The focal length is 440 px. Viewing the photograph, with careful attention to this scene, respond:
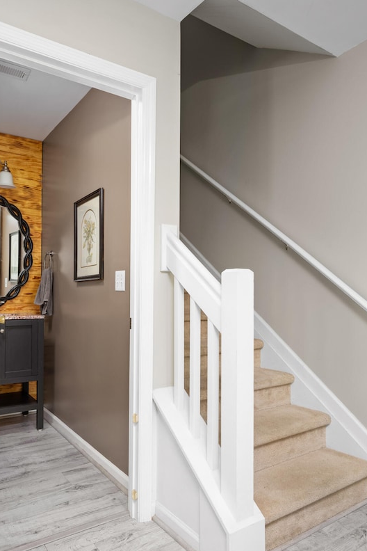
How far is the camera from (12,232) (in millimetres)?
3880

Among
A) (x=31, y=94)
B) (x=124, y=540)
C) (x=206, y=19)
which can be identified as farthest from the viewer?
(x=31, y=94)

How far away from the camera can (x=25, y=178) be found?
156 inches

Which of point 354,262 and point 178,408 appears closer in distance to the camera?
point 178,408

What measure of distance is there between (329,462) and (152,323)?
1207mm

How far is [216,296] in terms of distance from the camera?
1.79 m

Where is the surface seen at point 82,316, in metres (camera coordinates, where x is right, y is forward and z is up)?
(-0.72, 3.07, -0.29)

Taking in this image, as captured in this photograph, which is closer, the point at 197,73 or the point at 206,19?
the point at 206,19

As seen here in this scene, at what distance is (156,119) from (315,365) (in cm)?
167

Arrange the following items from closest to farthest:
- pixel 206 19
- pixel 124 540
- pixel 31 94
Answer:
pixel 124 540 → pixel 206 19 → pixel 31 94

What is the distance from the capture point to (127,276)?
244 cm

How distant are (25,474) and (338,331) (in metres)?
2.03

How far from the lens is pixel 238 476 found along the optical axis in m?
1.65

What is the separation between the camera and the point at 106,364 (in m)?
2.69

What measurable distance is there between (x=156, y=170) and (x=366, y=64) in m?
1.32

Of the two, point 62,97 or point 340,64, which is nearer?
point 340,64

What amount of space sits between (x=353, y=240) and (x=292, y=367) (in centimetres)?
86

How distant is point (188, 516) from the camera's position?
73.2 inches

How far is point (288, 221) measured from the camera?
280 cm

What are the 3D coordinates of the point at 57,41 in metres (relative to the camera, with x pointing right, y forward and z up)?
(-0.52, 1.79, 0.97)

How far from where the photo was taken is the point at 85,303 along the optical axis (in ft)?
9.95

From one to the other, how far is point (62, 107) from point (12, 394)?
2439 millimetres

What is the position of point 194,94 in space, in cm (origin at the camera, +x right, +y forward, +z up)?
(9, 376, 155)
